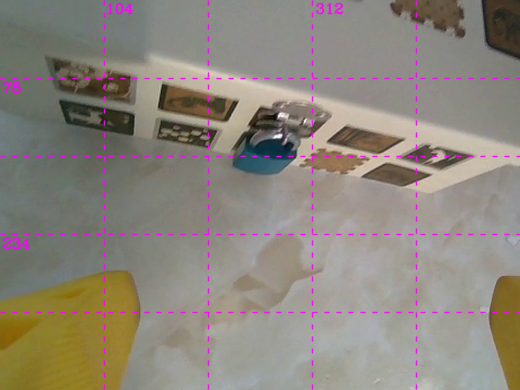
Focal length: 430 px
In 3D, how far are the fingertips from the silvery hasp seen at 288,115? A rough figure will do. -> about 8 cm
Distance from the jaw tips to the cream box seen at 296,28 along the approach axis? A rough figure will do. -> about 9 cm
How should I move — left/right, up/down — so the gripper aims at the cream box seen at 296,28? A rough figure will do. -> 1 cm left, then 4 cm up
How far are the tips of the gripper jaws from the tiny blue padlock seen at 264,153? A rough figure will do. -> about 10 cm
